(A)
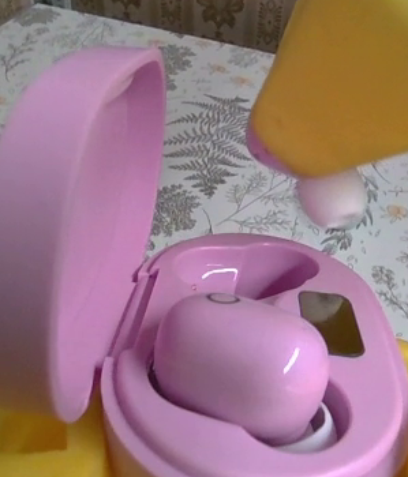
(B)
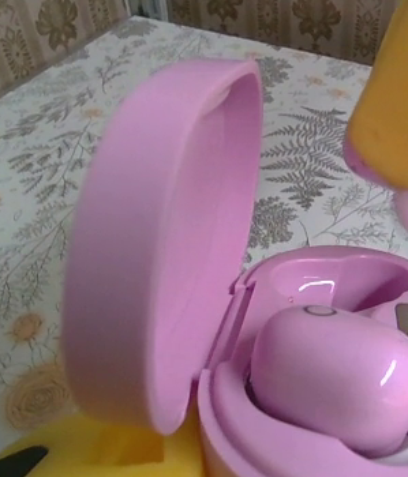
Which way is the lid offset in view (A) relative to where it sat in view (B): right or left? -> Left
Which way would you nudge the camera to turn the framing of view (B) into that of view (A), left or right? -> Right
